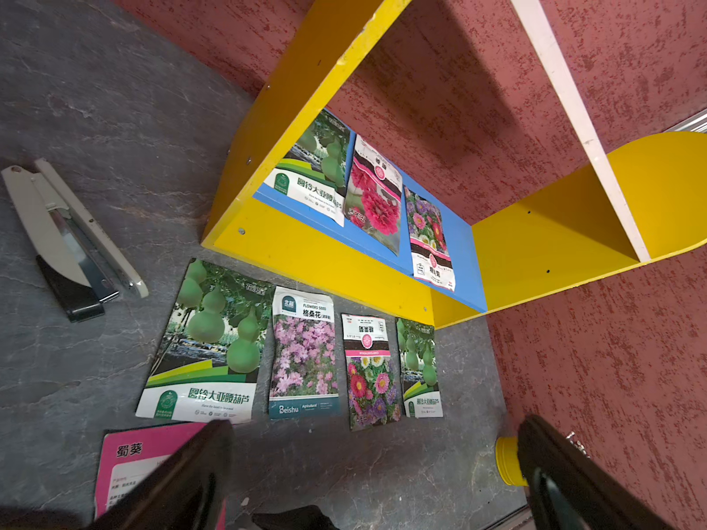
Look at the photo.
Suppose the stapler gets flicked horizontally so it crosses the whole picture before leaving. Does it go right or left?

Right

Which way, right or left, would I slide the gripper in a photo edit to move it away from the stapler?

Right

